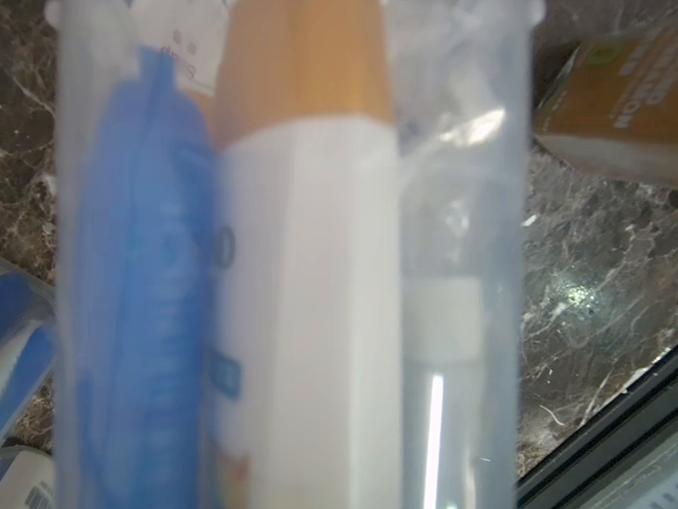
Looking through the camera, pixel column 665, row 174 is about 155 mm away.
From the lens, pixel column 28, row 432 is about 176 mm away.
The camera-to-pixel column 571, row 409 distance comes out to 267 mm.
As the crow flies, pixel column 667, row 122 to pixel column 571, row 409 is 195 mm.
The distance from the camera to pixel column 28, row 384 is 124 mm.
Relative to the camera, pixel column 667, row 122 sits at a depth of 136 mm.
